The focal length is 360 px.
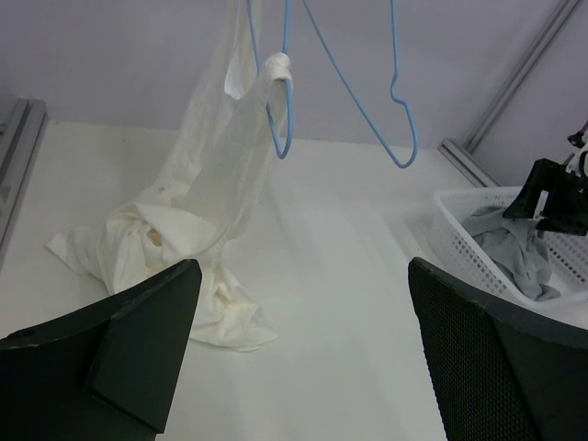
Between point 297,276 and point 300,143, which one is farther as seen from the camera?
point 300,143

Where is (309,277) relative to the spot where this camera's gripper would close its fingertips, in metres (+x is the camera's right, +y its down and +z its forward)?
(0.016, 0.070, 0.425)

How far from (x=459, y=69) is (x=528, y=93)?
0.685 ft

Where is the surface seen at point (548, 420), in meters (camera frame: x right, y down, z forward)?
(0.046, 0.037, 0.066)

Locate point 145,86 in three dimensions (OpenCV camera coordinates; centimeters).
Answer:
(-29.2, -25.6, 67.9)

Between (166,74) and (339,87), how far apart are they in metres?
0.369

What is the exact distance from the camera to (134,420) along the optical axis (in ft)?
0.309

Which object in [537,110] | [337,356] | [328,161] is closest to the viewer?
[337,356]

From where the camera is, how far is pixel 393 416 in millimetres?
447

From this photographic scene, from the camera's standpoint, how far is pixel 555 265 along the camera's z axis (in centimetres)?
76.4

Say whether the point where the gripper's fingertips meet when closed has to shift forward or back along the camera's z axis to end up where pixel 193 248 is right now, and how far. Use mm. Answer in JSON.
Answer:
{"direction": "forward", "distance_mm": 266}

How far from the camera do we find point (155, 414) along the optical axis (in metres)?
0.107

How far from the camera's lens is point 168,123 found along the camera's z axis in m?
0.748

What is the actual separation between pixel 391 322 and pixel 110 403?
52.1 centimetres

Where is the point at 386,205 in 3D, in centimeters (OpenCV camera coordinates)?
(19.0, -3.4, 77.8)

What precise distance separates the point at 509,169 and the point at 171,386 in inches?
42.13

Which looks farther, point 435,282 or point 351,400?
point 351,400

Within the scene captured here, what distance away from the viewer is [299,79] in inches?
30.25

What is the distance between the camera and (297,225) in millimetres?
652

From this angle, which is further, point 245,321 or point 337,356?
point 337,356

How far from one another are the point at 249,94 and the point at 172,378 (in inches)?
9.28

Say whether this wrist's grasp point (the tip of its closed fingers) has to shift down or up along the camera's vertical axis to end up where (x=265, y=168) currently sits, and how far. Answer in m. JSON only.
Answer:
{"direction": "up", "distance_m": 0.069}

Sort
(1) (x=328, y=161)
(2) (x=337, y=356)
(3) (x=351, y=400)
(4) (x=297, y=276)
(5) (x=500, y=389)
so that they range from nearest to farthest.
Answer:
(5) (x=500, y=389), (3) (x=351, y=400), (2) (x=337, y=356), (4) (x=297, y=276), (1) (x=328, y=161)

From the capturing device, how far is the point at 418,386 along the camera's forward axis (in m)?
0.487

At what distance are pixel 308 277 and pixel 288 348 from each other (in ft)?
0.419

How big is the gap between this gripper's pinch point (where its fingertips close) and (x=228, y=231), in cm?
24.9

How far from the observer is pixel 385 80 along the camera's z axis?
0.834 meters
